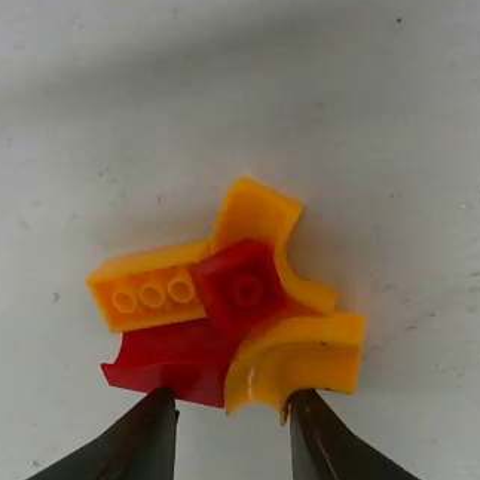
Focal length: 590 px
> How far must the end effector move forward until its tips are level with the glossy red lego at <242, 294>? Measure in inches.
0.2
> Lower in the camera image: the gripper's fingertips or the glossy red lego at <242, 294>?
the gripper's fingertips
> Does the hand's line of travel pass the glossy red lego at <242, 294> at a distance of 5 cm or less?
yes
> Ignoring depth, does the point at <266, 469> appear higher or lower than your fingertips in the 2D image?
lower
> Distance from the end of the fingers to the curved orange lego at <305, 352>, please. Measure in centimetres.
2.5
